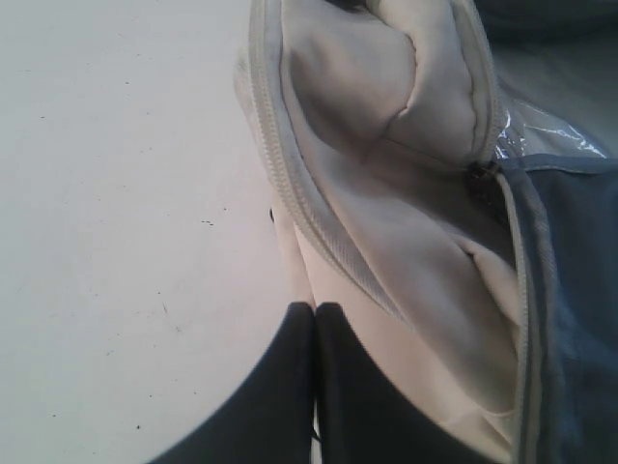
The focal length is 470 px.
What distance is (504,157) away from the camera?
256 mm

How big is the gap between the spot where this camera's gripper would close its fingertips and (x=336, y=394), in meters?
0.04

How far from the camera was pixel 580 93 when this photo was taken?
11.63 inches

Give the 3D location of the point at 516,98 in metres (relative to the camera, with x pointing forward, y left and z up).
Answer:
(0.292, -0.127, 0.068)

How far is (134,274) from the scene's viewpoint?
0.903ft

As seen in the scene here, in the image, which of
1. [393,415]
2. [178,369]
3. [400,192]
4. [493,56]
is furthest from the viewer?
[493,56]

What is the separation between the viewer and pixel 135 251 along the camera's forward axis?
0.940 ft

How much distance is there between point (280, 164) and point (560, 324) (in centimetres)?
9.1

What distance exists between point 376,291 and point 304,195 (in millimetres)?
36

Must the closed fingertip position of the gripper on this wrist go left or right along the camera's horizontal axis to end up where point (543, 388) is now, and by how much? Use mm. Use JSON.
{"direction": "right", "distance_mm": 61}

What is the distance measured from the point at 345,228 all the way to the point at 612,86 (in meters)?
0.25

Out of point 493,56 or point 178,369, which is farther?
point 493,56

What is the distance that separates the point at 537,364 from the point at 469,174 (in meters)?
0.07

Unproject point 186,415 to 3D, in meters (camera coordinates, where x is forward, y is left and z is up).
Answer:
(0.220, 0.055, -0.094)

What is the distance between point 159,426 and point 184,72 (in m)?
0.31

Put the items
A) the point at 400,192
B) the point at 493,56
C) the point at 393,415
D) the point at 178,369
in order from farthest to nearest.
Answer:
the point at 493,56 → the point at 178,369 → the point at 400,192 → the point at 393,415

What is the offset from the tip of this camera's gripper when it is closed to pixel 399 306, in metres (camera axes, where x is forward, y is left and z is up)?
(0.020, -0.025, 0.004)

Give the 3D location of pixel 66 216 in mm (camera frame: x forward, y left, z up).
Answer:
(308, 155, -4)

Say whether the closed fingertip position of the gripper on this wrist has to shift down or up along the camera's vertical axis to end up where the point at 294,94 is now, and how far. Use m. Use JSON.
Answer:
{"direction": "up", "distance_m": 0.068}

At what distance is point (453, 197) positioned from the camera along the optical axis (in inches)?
7.24

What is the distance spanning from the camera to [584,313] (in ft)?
0.47

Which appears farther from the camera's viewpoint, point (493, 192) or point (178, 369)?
point (178, 369)

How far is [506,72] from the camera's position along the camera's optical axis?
0.31m

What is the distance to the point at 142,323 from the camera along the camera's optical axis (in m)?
0.25

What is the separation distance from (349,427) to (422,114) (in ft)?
0.37

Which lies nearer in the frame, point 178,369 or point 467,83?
point 467,83

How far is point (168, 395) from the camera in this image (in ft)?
0.74
